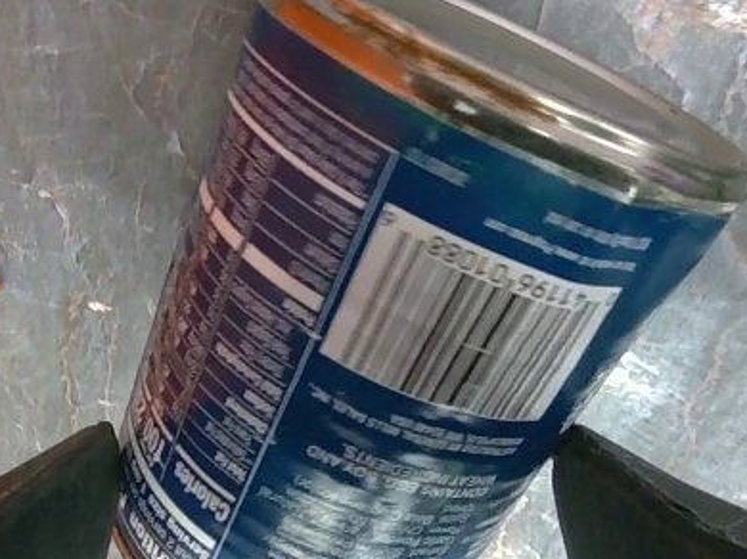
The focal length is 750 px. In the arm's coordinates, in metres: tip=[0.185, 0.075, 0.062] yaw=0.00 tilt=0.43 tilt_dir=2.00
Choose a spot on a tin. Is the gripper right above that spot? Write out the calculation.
Tin: at (445, 223)
Going straight down, the gripper lands at: (335, 454)
Gap right in the image ~ 0.020 m
Gap up in the image ~ 0.057 m
Image right, in the arm's axes = (cos(yaw), sin(yaw)) = (cos(0.00), sin(0.00)) = (1.000, 0.000)
Image up, in the arm's axes = (-sin(yaw), cos(yaw)) = (0.000, 1.000)
Move = gap right * image right + gap up * image up = 0.020 * (1.000, 0.000) + 0.057 * (0.000, 1.000) = (0.020, 0.057) m
Target = tip + move = (0.185, 0.075) + (0.020, 0.057) = (0.205, 0.132) m
Distance to move = sqrt(0.020**2 + 0.057**2) = 0.060 m
Lined up (within 0.02 m)? 0.060 >= 0.02, so no
